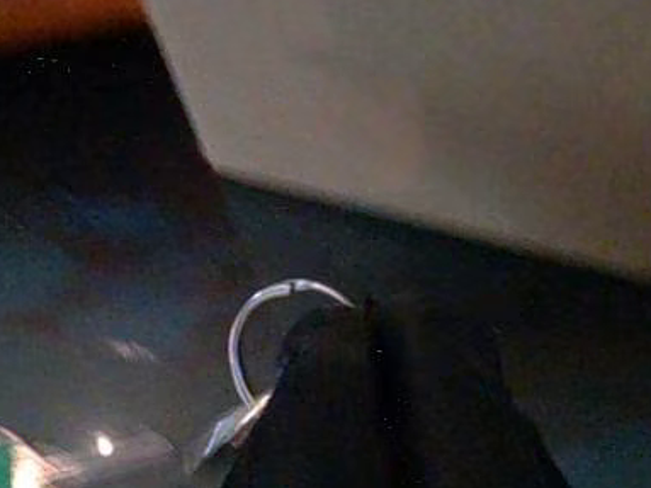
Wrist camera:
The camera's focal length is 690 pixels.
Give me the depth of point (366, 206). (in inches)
6.8 inches

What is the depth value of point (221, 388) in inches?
6.6 inches

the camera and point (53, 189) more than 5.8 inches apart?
yep

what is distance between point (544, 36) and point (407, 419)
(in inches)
2.2 inches

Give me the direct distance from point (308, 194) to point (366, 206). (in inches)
0.7 inches

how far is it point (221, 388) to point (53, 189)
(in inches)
3.0 inches

